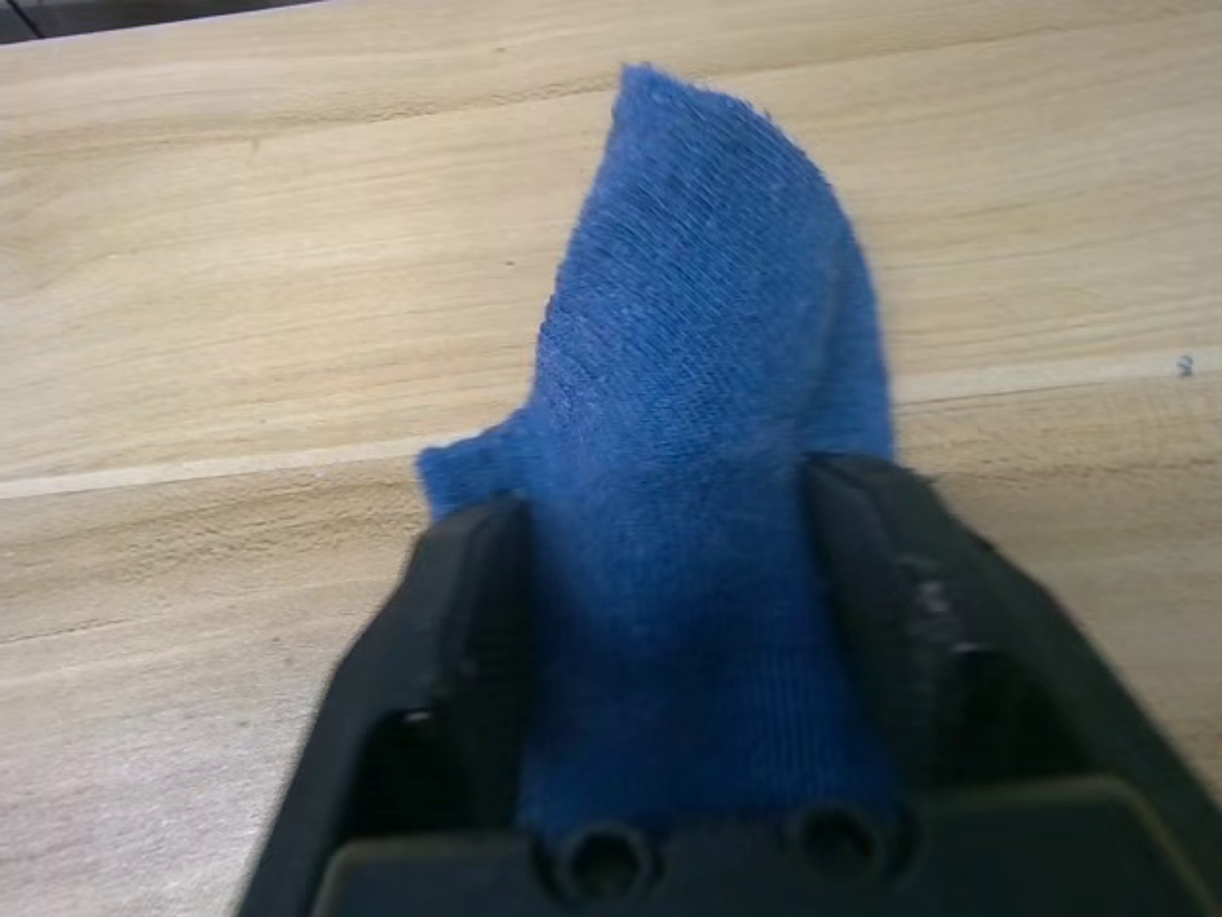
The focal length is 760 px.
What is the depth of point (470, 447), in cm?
10.7
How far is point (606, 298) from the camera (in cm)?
9.8
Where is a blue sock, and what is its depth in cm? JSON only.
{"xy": [711, 354], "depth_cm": 9.4}
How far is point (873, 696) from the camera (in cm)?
7.6
